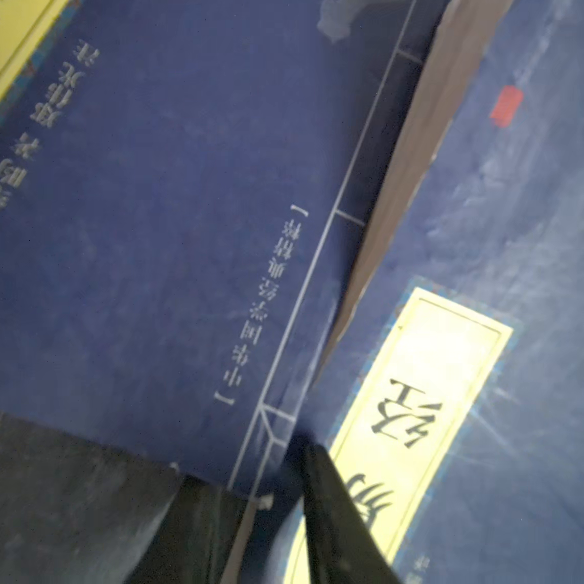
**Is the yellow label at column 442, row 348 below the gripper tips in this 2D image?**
No.

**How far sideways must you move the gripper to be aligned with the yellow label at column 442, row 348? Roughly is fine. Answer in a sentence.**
Seen from the wrist camera, the yellow label at column 442, row 348 is offset from the fingertips by 5 centimeters right.

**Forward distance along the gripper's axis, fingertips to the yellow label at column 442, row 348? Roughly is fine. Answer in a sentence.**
The along-axis distance from the fingertips to the yellow label at column 442, row 348 works out to 1 centimeter.

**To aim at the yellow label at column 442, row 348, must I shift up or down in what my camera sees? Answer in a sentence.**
As shown by the wrist cam, the gripper reaches the yellow label at column 442, row 348 in aim by moving up.

